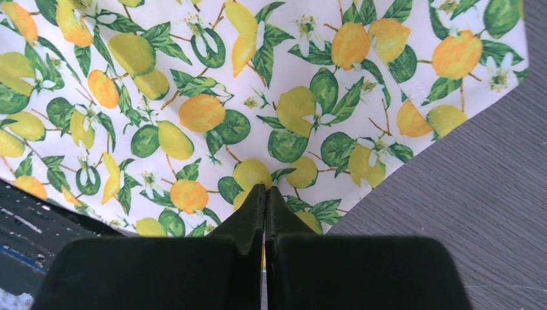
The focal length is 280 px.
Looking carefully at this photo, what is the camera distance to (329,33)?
0.146 metres

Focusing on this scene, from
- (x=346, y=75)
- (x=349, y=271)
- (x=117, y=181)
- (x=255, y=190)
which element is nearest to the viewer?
(x=349, y=271)

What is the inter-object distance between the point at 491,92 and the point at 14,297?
1.299 ft

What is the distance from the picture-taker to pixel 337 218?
17.0 cm

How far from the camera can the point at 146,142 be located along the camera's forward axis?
0.166 m

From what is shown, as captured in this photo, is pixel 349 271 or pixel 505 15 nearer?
pixel 349 271

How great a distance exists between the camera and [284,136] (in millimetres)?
160

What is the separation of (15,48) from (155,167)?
10.4cm

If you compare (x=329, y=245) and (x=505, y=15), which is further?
(x=505, y=15)

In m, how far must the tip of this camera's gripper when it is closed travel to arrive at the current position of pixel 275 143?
0.030

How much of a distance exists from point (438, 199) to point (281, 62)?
134 millimetres

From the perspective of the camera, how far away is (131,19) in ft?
0.484

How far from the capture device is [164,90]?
0.514 feet

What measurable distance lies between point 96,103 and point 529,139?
0.847ft

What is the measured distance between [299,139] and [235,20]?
7.2 centimetres

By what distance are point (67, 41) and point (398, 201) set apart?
0.222 m

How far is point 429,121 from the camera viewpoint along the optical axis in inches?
6.29

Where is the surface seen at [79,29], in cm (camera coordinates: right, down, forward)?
(-10.4, -7.1, 15.1)

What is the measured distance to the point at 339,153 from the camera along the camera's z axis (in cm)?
16.3

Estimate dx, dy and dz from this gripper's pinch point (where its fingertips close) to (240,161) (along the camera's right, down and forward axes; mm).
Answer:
(-14, -16, 16)

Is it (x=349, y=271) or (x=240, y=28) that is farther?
(x=240, y=28)

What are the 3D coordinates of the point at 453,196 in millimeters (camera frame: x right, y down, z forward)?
(119, 25, 180)

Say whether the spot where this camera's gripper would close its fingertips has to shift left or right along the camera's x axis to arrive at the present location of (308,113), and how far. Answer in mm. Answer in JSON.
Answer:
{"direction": "right", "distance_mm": 24}

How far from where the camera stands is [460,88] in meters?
0.153

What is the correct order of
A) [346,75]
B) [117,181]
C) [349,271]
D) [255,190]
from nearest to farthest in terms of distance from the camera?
[349,271]
[255,190]
[346,75]
[117,181]

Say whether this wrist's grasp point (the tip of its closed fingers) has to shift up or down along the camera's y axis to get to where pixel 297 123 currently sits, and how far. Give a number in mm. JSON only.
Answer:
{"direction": "up", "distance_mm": 38}

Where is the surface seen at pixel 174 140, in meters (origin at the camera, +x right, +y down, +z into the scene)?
(-0.056, -0.011, 0.164)
